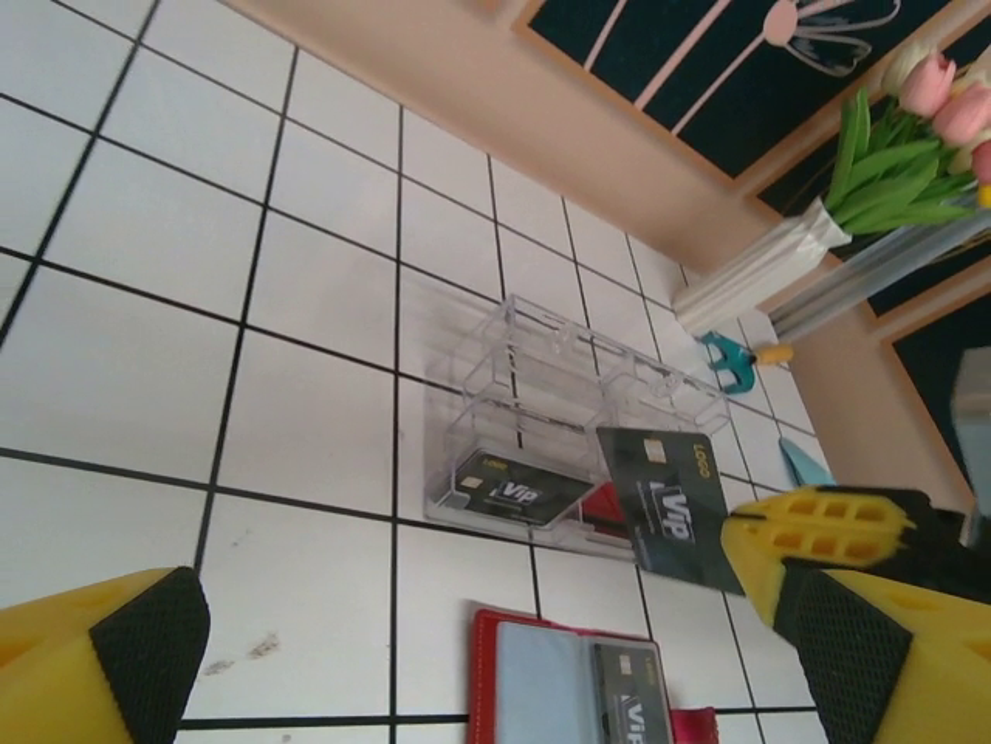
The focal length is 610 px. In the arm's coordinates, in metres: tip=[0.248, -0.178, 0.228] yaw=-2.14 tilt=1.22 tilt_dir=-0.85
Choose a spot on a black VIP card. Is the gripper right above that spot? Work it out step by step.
Black VIP card: at (504, 487)
Going straight down, the gripper lands: below the image
Offset right in the image ≈ 0.144 m
Offset up in the image ≈ 0.142 m
Image right, in the arm's axes = (cos(yaw), sin(yaw)) = (cos(-2.14), sin(-2.14)) = (-0.539, -0.842)
Image up, in the arm's axes = (-sin(yaw), cos(yaw)) = (0.842, -0.539)
Move = offset right · image right + offset up · image up = 0.144 · (-0.539, -0.842) + 0.142 · (0.842, -0.539) = (0.042, -0.198) m
New position = tip + move = (0.248, -0.178) + (0.042, -0.198) = (0.290, -0.376) m
Distance to move = √(0.042² + (-0.198)²) = 0.202 m
Lined up (within 0.02 m)? 0.202 ≥ 0.02, so no
